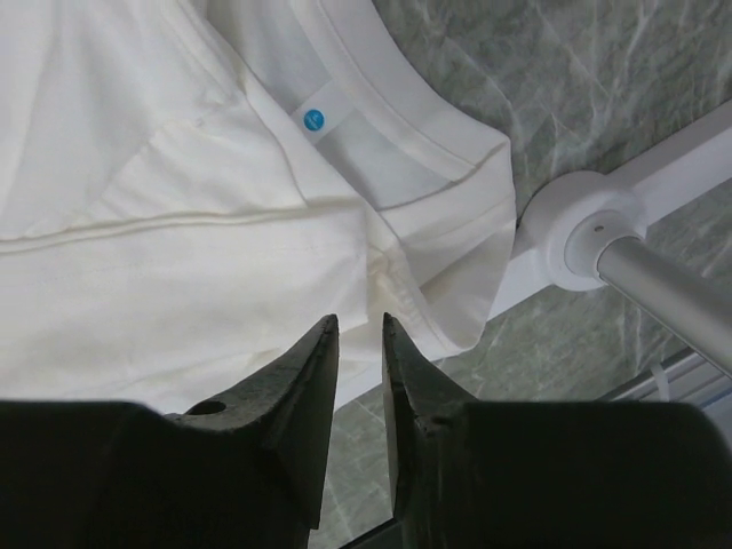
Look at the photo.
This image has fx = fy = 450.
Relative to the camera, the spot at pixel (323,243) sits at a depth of 8.2 in.
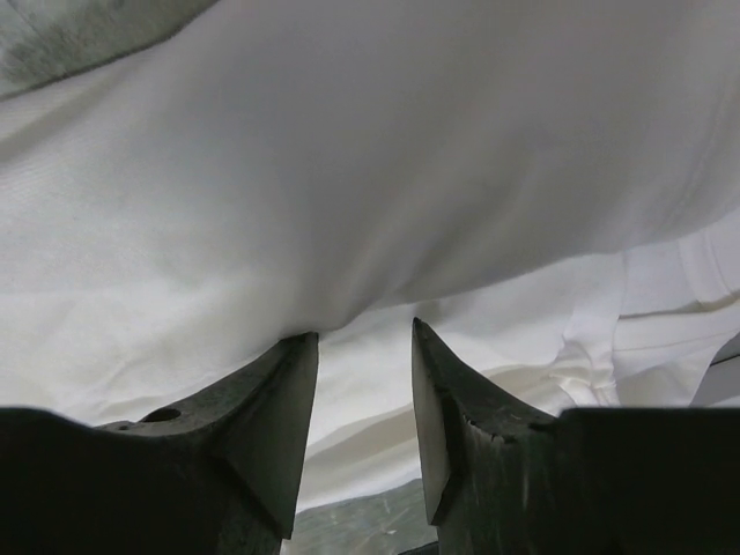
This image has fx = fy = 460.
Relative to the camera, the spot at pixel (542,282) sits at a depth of 6.1 in.
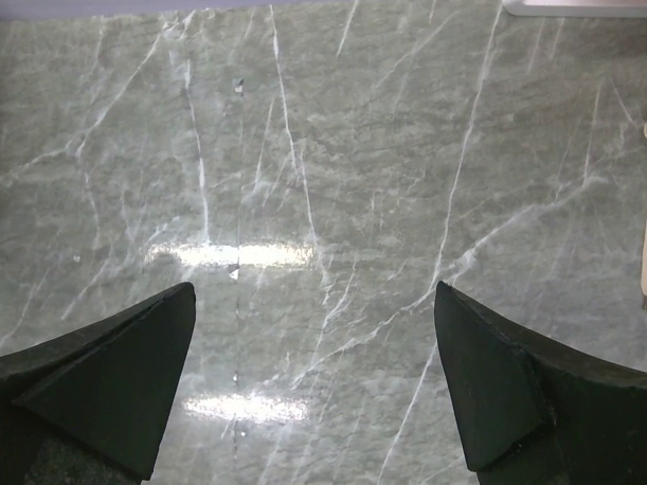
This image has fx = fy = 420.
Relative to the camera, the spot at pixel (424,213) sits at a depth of 16.2 in.
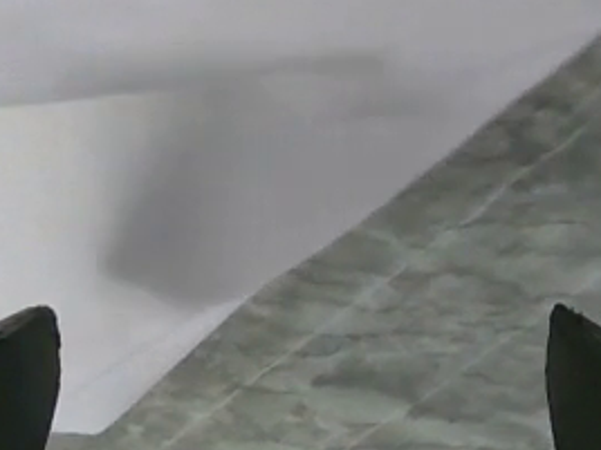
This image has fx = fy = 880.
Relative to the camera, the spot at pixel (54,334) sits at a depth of 5.9 in.
